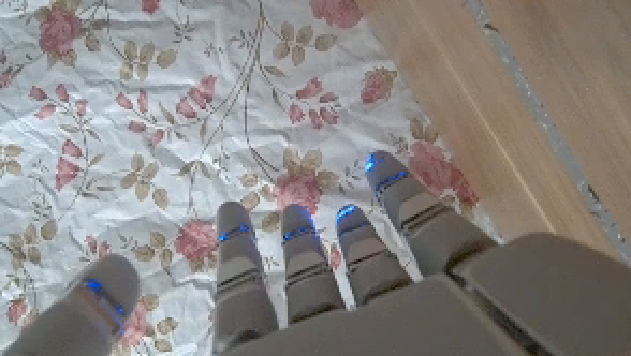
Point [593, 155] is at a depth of 27 centimetres.
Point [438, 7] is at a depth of 34 centimetres.
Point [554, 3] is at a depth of 22 centimetres.
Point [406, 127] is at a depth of 55 centimetres.
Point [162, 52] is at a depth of 55 centimetres.
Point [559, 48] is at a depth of 24 centimetres.
